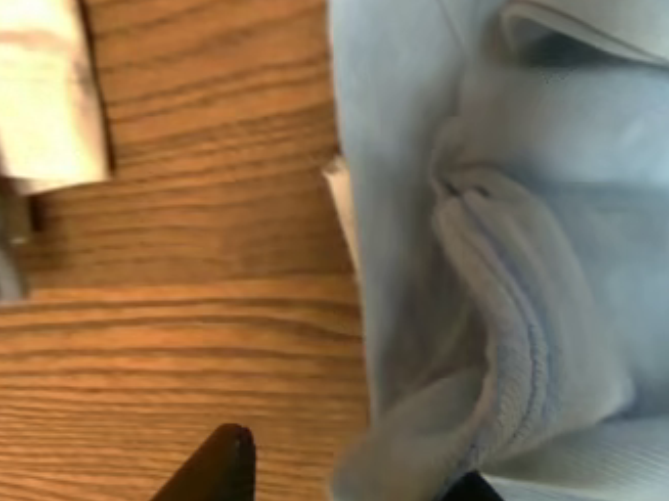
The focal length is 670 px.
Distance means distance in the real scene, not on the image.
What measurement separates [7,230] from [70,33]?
5.3cm

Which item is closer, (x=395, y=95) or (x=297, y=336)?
(x=395, y=95)

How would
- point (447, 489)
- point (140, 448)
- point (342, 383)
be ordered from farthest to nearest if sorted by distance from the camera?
point (140, 448) → point (342, 383) → point (447, 489)

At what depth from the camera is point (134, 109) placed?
17.0 centimetres

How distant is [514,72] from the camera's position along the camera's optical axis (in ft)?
0.433

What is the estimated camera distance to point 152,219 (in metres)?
0.179

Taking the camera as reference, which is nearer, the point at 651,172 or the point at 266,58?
the point at 651,172

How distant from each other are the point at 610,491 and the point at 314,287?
0.080 m

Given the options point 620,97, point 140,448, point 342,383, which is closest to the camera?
point 620,97

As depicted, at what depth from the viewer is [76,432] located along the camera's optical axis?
21.8 centimetres

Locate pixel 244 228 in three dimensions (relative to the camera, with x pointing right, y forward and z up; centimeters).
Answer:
(-2.3, 17.0, 0.6)

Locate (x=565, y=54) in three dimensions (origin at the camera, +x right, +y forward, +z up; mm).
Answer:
(45, 128, 38)

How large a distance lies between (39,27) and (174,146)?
44 mm

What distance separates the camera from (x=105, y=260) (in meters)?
0.190

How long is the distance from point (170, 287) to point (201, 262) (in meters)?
0.014

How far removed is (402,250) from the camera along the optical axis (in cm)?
14.9

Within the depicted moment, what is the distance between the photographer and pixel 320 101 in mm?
151

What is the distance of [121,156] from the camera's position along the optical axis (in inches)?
6.94

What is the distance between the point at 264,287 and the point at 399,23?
0.243 ft

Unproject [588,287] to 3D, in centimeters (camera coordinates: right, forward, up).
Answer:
(5.2, 13.6, -0.7)

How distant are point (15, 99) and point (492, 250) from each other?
0.124m

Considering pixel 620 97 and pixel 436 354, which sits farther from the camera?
pixel 436 354

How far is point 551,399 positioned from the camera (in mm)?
128
